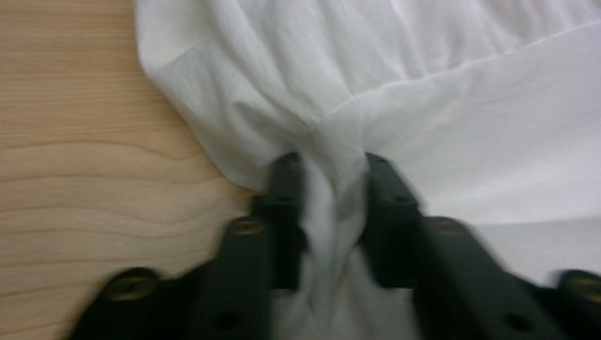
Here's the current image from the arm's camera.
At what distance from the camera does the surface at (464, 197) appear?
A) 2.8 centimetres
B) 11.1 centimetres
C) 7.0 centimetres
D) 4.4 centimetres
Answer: B
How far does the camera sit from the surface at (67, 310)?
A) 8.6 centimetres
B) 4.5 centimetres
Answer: A
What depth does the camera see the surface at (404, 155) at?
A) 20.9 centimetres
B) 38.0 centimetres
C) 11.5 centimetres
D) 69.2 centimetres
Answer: C
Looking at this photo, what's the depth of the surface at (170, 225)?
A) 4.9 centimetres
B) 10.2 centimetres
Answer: B
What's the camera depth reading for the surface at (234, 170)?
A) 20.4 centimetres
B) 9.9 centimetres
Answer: B
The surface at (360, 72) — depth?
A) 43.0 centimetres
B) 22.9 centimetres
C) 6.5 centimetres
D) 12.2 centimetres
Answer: D
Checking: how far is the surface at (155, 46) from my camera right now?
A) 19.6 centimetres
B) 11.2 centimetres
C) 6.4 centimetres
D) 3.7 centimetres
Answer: B
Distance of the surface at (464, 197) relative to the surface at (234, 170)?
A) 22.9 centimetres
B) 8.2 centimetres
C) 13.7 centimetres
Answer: B
